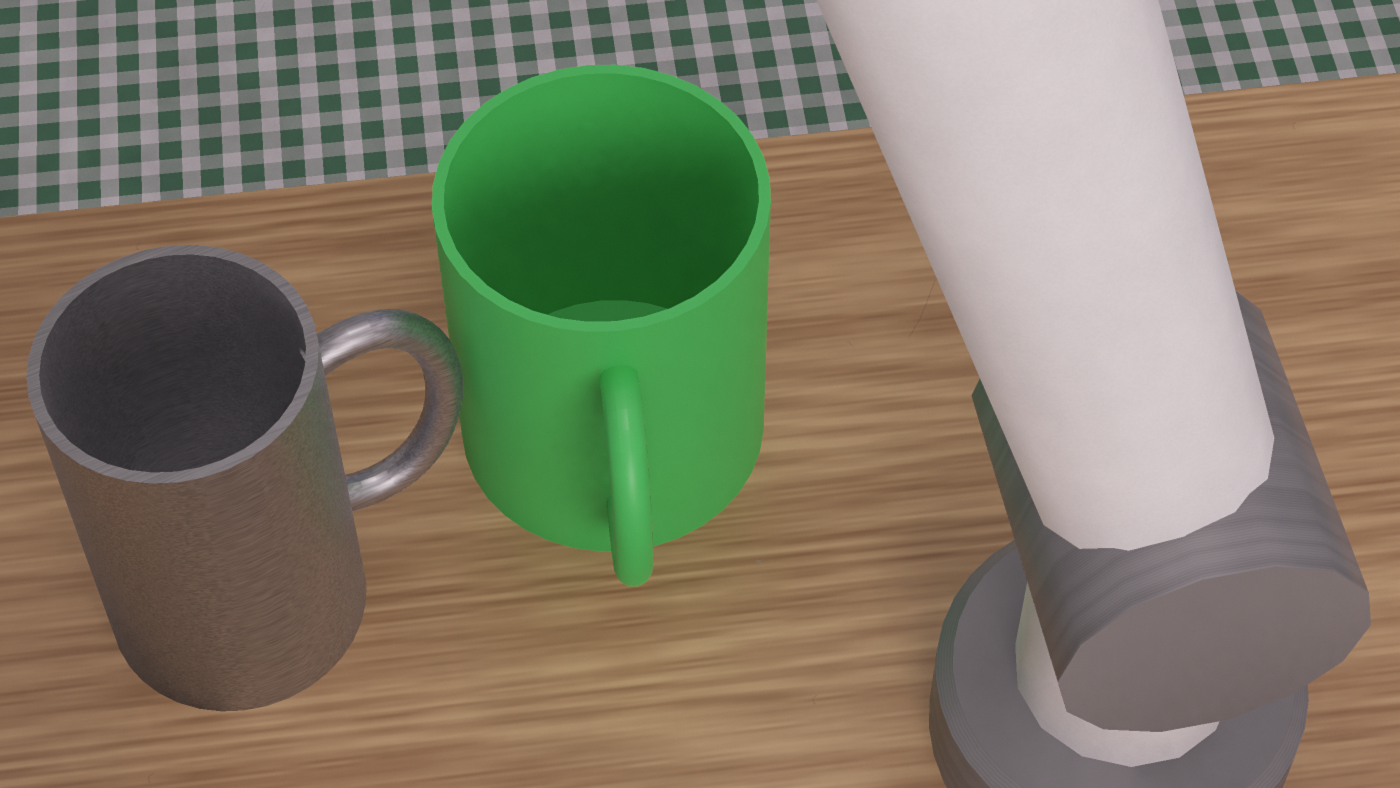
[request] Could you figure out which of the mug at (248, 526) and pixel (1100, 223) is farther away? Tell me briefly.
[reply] The more distant is the mug at (248, 526).
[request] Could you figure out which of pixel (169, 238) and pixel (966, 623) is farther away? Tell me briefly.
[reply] The more distant is pixel (169, 238).
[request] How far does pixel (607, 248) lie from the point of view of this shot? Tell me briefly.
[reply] It's 784 millimetres away.
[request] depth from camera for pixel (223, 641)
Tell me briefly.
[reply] 703 millimetres from the camera.
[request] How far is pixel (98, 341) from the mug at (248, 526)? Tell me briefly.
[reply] Straight line: 65 millimetres.
